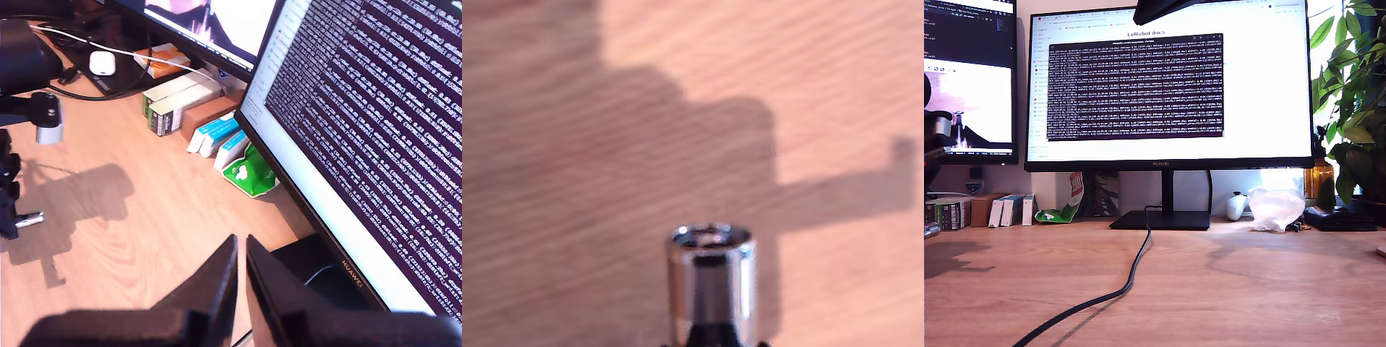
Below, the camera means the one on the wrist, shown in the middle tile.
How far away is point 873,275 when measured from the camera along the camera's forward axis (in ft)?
0.589

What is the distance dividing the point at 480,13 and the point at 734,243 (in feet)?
0.273

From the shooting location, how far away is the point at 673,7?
0.521 feet

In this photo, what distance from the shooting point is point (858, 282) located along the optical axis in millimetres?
179

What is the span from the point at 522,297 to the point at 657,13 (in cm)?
8.0

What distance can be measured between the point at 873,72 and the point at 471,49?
10.5 centimetres

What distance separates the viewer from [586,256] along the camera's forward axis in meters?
0.160

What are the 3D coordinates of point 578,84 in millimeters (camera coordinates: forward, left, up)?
(155, 29, 22)

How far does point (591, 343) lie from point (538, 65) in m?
0.074

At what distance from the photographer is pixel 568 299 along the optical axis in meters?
0.160

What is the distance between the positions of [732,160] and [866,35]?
0.050 meters

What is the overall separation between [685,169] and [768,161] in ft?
0.076

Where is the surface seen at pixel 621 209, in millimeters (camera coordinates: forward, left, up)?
(161, 19, -9)

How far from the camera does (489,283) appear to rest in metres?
0.155

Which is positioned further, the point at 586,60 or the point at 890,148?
the point at 890,148

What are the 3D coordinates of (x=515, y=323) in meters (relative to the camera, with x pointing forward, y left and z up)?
(0.158, 0.046, -0.039)

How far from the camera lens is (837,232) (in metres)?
0.175

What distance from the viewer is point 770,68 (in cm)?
16.6

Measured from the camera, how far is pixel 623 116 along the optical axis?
15.9 cm

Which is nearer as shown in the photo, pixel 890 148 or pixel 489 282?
pixel 489 282
